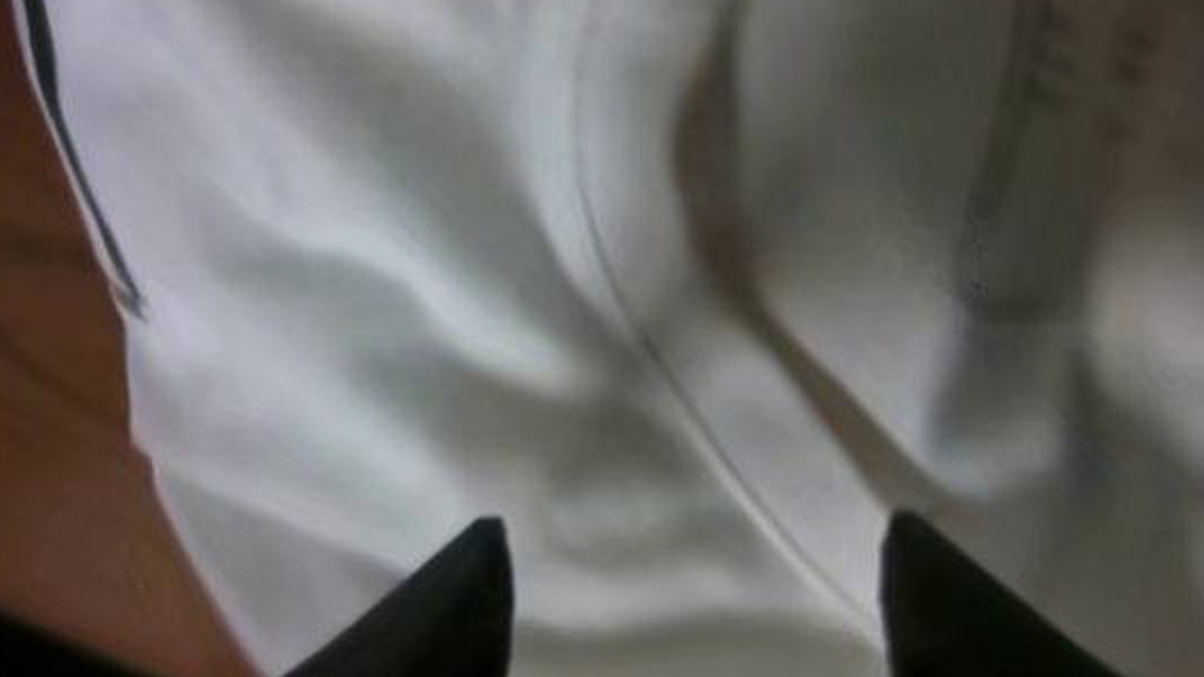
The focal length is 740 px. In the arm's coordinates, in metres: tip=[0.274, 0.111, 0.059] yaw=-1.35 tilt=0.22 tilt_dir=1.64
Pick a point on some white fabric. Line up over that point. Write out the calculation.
White fabric: pixel (655, 239)
Going straight down, the gripper lands at: (762, 350)
Gap right in the image ≈ -0.023 m
Gap up in the image ≈ 0.023 m
Image right, in the arm's axes = (cos(yaw), sin(yaw)) = (cos(-1.35), sin(-1.35)) = (0.219, -0.976)
Image up, in the arm's axes = (-sin(yaw), cos(yaw)) = (0.976, 0.219)
Move = gap right · image right + gap up · image up = -0.023 · (0.219, -0.976) + 0.023 · (0.976, 0.219) = (0.017, 0.027) m
Goal = tip + move = (0.274, 0.111) + (0.017, 0.027) = (0.291, 0.138) m
Distance to move = √(0.017² + 0.027²) = 0.032 m
Already lined up (within 0.02 m)? 0.032 ≥ 0.02, so no
